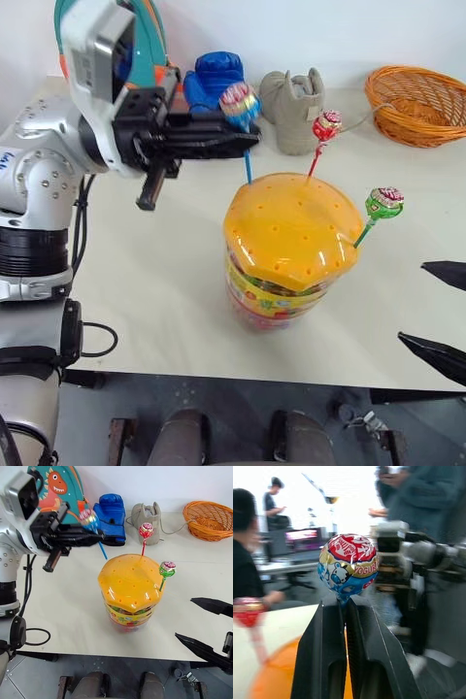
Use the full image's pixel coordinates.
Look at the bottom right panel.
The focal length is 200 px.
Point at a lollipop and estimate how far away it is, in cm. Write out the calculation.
Position in the image: (348, 563)
Edges: (324, 584), (372, 542)
Size in pixels = sqrt((372 - 324)^2 + (584 - 542)^2) = 64 px
Real size: about 2.6 cm
Depth = focal length * real size / size in pixels = 200 * 2.6 / 64 = 8.1 cm
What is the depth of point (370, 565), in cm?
7.8
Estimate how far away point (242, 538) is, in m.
1.012
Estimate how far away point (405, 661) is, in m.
0.060
